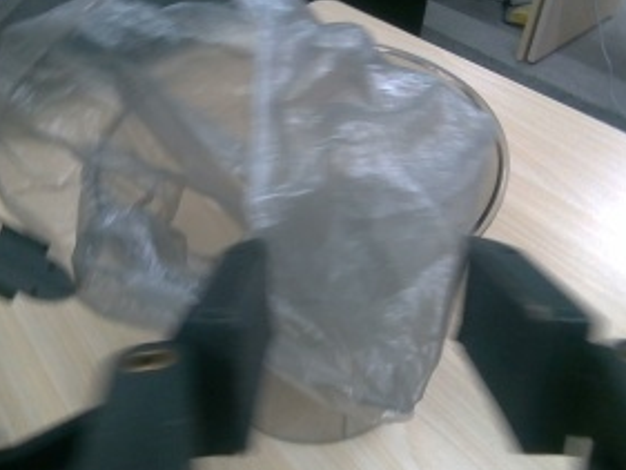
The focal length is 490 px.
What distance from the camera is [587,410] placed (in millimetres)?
66

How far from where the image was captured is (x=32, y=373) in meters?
0.307

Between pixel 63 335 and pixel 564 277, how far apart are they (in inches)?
13.63

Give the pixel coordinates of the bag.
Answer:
[297, 172]

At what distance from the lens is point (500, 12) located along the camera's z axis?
6.362ft

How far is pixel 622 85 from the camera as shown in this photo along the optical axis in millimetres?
1589

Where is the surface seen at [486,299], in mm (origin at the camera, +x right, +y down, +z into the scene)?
(30, 11, 82)

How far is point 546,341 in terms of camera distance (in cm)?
6.8

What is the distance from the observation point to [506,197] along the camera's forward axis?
0.391 metres

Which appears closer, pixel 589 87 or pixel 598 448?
pixel 598 448

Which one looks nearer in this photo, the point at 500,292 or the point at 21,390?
the point at 500,292

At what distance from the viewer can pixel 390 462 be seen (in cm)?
26.2

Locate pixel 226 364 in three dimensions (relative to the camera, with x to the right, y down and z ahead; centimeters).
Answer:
(-1.3, 1.9, 7.1)

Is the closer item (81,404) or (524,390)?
(524,390)

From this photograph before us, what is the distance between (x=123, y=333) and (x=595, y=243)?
343 millimetres

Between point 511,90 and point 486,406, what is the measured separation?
34.1 cm

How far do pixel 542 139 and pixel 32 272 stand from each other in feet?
1.365

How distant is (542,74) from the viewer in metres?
1.646
